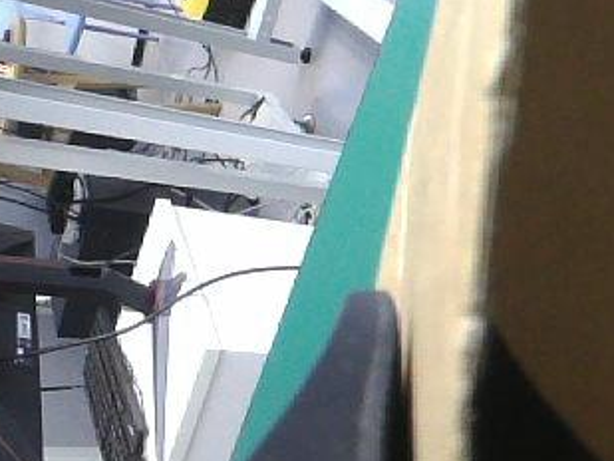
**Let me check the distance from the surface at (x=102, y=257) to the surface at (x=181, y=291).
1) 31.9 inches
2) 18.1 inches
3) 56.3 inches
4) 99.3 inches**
1) 31.9 inches

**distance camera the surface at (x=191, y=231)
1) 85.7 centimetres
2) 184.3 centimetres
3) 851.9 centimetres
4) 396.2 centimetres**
2) 184.3 centimetres

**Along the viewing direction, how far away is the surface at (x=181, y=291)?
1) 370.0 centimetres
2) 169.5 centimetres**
2) 169.5 centimetres

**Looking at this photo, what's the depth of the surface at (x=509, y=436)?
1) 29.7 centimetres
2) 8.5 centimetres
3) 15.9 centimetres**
2) 8.5 centimetres

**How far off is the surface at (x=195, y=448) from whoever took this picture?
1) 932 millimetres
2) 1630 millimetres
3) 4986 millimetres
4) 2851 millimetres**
2) 1630 millimetres

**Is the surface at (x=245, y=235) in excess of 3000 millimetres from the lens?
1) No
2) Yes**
1) No

